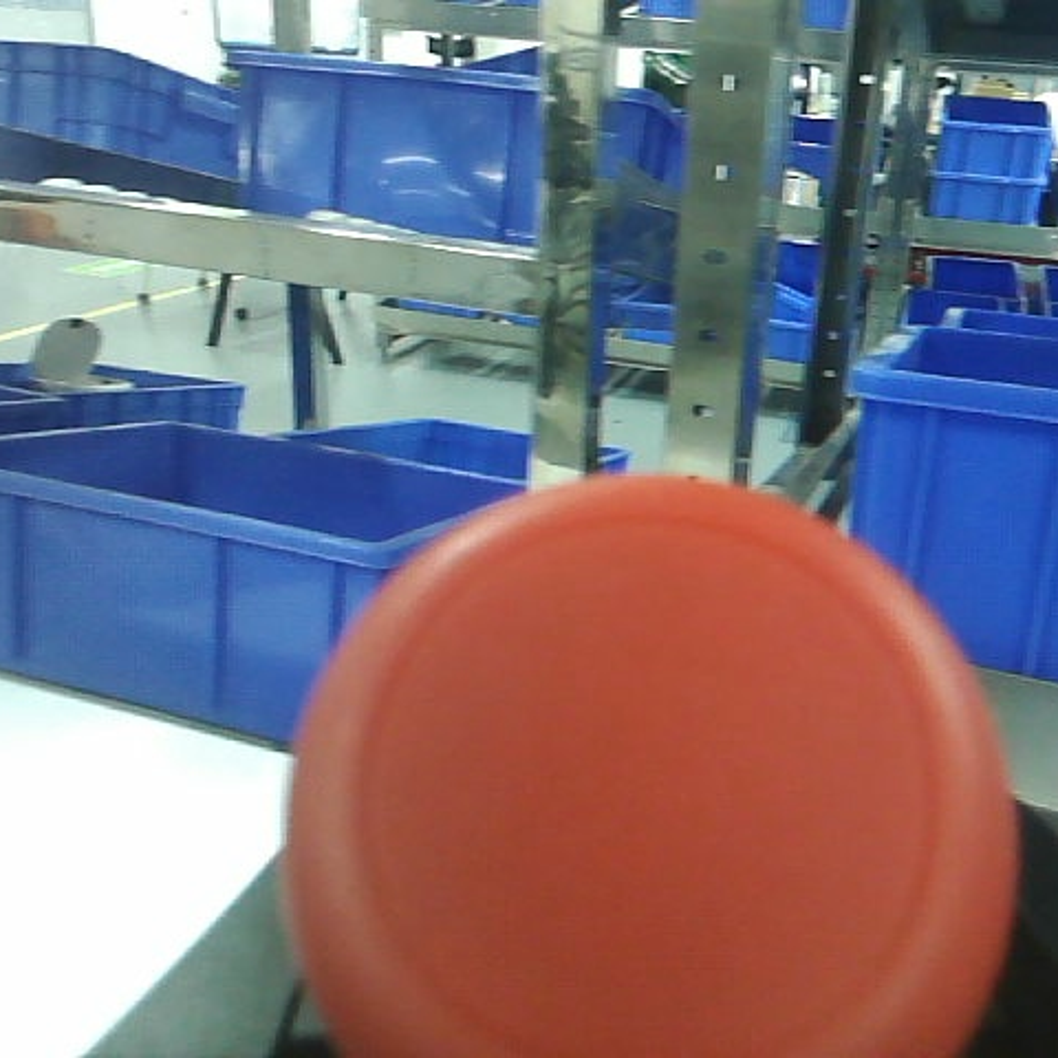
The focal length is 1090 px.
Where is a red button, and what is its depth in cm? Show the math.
Pixel: (660, 770)
Edges: (294, 767), (1003, 767)
Size in the image = 1003 - 294 = 709 px
Actual size ~ 4.8 cm
Depth = focal length * actual size / size in the image = 1090 * 4.8 / 709 = 7.4 cm
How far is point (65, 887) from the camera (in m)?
0.619
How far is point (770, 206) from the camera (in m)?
0.656
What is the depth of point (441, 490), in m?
1.132
